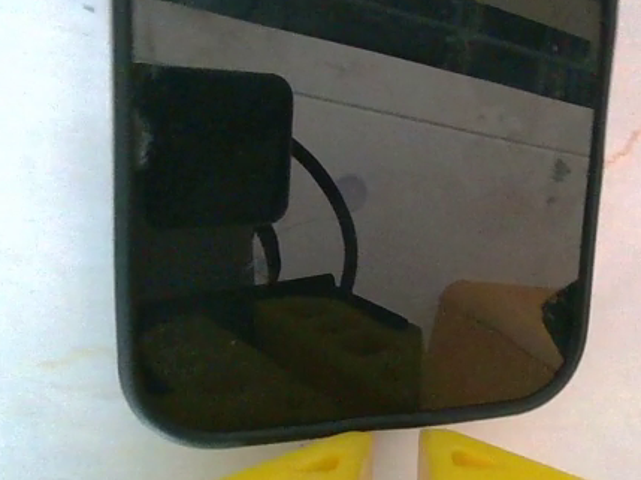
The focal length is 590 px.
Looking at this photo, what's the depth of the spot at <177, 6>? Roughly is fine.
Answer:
8 centimeters
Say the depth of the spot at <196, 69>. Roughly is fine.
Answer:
8 centimeters
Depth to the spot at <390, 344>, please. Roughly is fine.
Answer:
9 centimeters
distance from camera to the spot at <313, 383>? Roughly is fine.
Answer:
9 centimeters
